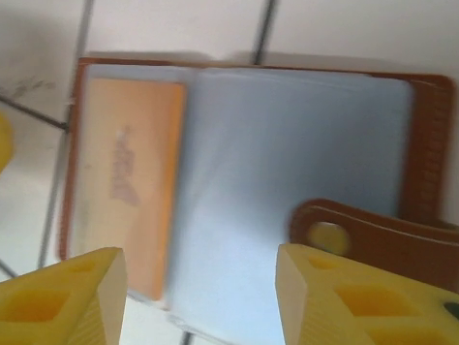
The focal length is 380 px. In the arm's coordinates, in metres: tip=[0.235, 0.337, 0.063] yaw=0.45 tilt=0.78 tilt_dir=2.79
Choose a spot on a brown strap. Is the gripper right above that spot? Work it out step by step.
Brown strap: pixel (426, 253)
Spot straight below the gripper: (270, 234)
Offset right in the image: about 0.046 m
Offset up in the image: about 0.000 m
Image right, in the arm's axes = (cos(yaw), sin(yaw)) = (cos(0.45), sin(0.45)) = (0.900, 0.435)
Image up, in the arm's axes = (-sin(yaw), cos(yaw)) = (-0.435, 0.900)
Move = offset right * image right + offset up * image up = 0.046 * (0.900, 0.435) + 0.000 * (-0.435, 0.900) = (0.041, 0.020) m
Target = tip + move = (0.235, 0.337) + (0.041, 0.020) = (0.276, 0.357) m
Distance to move = sqrt(0.041^2 + 0.020^2) = 0.046 m
Lined up (within 0.02 m)? 0.046 >= 0.02, so no
